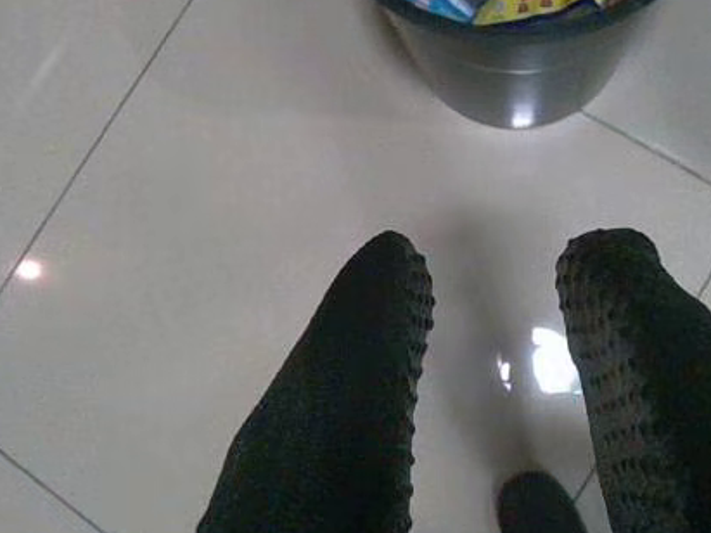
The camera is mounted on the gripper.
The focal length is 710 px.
In terms of distance to the camera, between pixel (x=480, y=516) and pixel (x=400, y=520) the larger belongs to pixel (x=480, y=516).
The photo places pixel (x=115, y=436) at a depth of 695 mm.
The distance between the lens and pixel (x=187, y=153) is 703 mm.
Pixel (x=613, y=141) sits 613 mm from the camera.
The range from the camera to pixel (x=83, y=452) is 701 mm.
The 3D distance between pixel (x=613, y=141) and pixel (x=115, y=436) comes to 537 mm.
